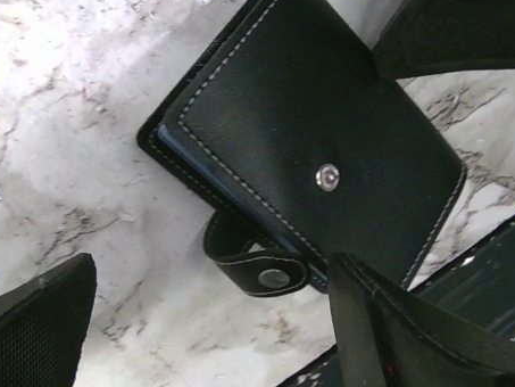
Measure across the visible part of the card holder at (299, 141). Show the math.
Physical span ≈ 8.7 cm
Edges: (204, 245), (389, 83)
Apparent span = √((389 − 204)² + (245 − 83)²) = 246 px
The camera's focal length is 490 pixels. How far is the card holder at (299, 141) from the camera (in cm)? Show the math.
Distance from the camera = focal length × physical span ÷ apparent span = 490 × 8.7 ÷ 246 = 17.3 cm
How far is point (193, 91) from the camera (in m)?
0.139
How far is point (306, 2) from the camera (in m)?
0.156
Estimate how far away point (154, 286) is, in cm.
19.3
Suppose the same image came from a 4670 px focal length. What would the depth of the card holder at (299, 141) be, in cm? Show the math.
Distance from the camera = focal length × physical span ÷ apparent span = 4670 × 8.7 ÷ 246 = 165.2 cm
